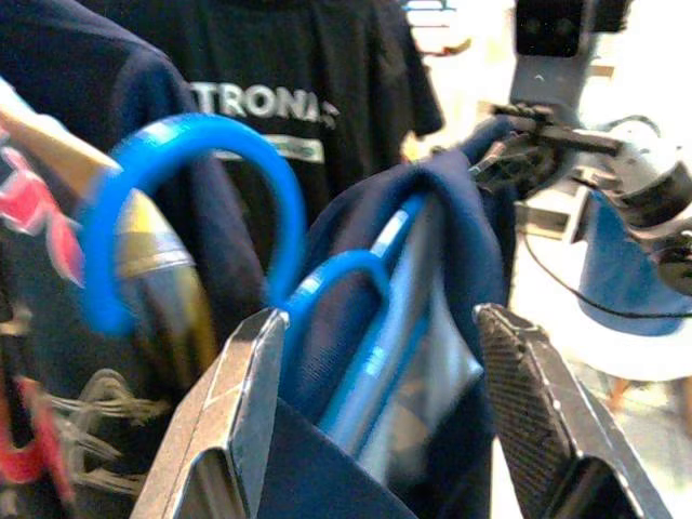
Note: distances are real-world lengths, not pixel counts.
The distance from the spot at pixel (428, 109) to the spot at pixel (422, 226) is 47.6 centimetres.
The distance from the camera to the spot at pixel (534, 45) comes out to 23.9 centimetres.
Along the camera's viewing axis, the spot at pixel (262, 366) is 8.4 centimetres out.
